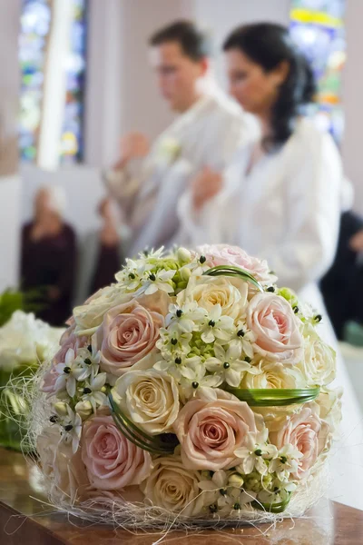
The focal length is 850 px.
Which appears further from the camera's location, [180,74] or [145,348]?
[180,74]

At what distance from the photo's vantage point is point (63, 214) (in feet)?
18.0

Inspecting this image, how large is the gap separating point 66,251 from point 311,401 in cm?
466

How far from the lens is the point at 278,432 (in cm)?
96

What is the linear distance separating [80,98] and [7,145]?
581 millimetres

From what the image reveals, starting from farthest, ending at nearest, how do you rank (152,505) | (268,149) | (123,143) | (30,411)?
(123,143) > (268,149) > (30,411) > (152,505)

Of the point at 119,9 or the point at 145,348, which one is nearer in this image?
the point at 145,348

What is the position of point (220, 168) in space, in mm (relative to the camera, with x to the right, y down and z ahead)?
(224, -590, 4828)

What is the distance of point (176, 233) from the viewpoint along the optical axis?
16.3 ft

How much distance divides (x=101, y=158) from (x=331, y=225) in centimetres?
182

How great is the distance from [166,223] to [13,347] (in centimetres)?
363

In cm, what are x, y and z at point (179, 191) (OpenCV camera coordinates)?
(-1, -48, 504)

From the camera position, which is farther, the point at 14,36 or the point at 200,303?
the point at 14,36

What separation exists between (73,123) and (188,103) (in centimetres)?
90

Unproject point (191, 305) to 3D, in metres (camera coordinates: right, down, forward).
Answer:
(0.01, 0.04, 0.96)

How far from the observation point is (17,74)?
18.0 feet

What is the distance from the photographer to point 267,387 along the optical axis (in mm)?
954

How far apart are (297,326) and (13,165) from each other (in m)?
4.66

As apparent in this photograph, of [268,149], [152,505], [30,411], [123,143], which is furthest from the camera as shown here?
[123,143]

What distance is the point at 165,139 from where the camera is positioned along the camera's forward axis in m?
5.11

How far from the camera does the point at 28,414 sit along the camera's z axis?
1.14 meters

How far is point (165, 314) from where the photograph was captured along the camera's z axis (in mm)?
990

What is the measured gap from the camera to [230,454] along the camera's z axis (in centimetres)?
92
